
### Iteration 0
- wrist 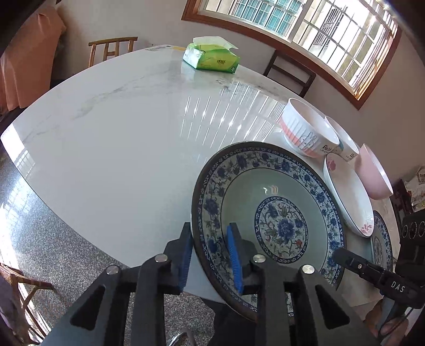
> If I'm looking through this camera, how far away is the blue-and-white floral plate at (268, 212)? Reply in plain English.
Roughly 15.9 cm from the viewpoint.
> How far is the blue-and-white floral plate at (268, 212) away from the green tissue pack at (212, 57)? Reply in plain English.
Looks like 40.0 cm.
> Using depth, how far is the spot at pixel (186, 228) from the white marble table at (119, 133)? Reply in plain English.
It comes to 13.9 cm.
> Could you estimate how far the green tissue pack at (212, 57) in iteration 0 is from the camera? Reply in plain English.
32.9 cm, roughly.

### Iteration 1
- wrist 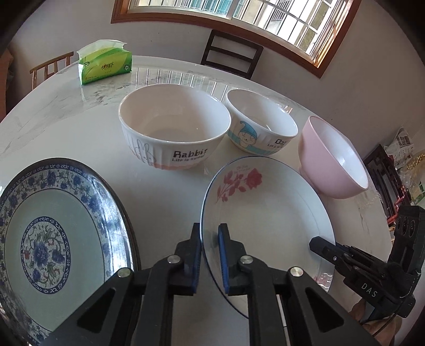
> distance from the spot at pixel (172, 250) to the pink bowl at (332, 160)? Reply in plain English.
Straight line: 20.4 cm.
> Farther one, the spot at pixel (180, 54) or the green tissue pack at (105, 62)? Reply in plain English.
The spot at pixel (180, 54) is further.
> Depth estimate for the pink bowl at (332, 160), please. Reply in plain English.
Somewhere near 15.7 cm.
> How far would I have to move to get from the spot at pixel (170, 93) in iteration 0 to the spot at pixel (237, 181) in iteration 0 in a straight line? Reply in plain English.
Somewhere around 19.6 cm.
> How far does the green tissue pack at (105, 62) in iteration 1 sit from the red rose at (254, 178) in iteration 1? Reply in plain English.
I'd say 39.8 cm.
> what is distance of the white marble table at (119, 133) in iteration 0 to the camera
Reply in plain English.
16.6 cm from the camera.
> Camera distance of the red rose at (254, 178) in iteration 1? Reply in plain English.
17.7 cm, roughly.
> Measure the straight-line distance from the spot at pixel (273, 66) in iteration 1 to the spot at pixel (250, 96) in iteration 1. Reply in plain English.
Looks like 95.7 cm.
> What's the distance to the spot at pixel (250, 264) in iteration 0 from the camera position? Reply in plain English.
7.5 cm or so.
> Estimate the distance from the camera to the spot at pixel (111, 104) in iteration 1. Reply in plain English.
Maybe 22.0 cm.
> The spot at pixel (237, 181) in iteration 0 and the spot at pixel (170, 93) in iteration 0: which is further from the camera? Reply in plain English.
It's the spot at pixel (170, 93) in iteration 0.
